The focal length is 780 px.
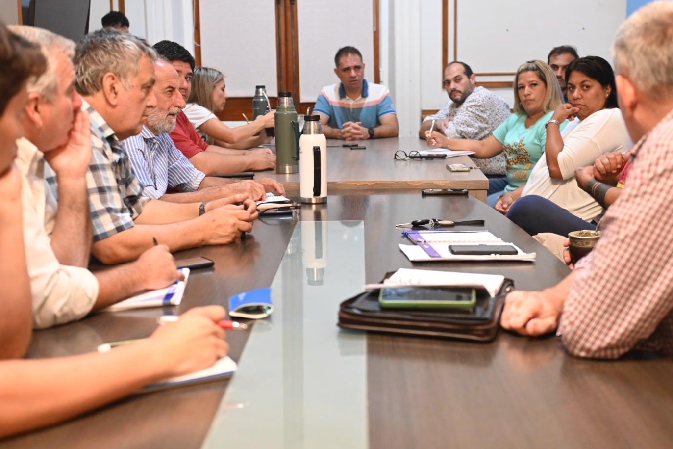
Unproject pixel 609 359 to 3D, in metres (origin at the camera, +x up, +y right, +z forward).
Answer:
(-0.20, 0.40, 1.14)

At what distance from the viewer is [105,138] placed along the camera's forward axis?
1965mm

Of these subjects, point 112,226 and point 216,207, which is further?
point 216,207

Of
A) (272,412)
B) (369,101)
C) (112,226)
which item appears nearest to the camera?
(272,412)

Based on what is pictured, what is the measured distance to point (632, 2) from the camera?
5.68 m

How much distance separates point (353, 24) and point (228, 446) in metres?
6.04

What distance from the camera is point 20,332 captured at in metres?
1.13

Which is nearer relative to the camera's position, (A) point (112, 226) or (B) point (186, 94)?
(A) point (112, 226)

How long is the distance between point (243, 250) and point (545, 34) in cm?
513

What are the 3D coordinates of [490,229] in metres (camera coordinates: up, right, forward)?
(-0.01, 0.42, 2.09)

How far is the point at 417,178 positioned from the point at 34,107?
1746mm

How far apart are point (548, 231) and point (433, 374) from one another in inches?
84.4

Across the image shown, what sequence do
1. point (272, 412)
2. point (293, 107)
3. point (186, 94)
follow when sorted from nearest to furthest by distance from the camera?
point (272, 412) → point (293, 107) → point (186, 94)

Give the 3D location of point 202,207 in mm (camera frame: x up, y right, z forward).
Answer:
(51, -411, 2394)

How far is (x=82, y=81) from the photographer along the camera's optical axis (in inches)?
83.0

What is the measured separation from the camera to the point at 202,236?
199 cm

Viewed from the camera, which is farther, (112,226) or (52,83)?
(112,226)

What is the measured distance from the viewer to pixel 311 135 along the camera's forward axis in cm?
249

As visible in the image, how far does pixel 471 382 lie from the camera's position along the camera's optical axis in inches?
41.7

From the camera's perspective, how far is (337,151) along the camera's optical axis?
13.9 ft

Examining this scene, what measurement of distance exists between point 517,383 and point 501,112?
4.31 m

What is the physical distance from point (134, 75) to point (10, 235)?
1080 mm

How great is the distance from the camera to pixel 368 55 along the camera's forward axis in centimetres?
667
